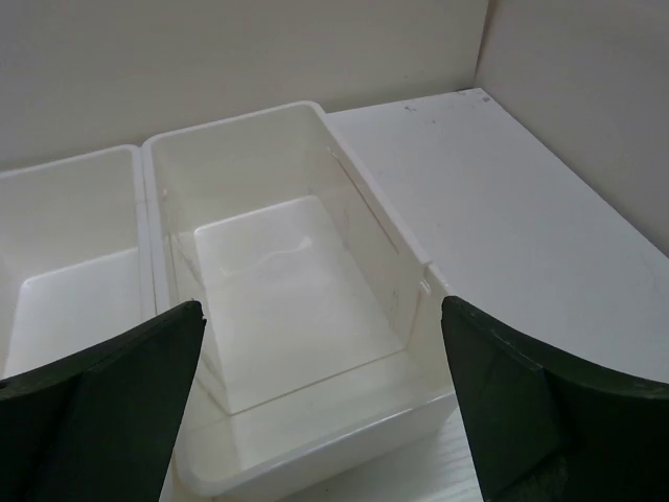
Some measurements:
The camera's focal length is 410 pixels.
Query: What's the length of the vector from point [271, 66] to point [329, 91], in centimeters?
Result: 8.0
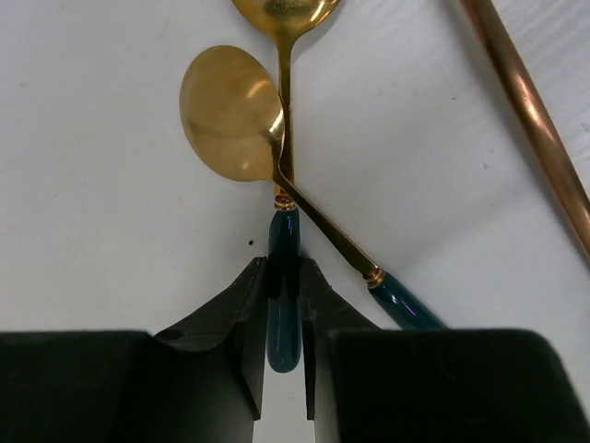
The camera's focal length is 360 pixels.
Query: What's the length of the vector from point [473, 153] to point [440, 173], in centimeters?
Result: 1.2
